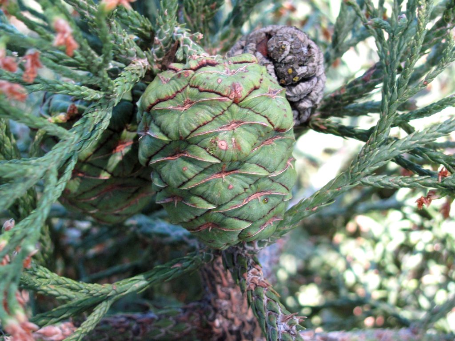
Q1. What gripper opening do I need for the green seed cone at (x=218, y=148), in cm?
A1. I'd put it at 4.7 centimeters.

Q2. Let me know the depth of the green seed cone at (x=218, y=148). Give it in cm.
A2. Approximately 18.8 centimeters.

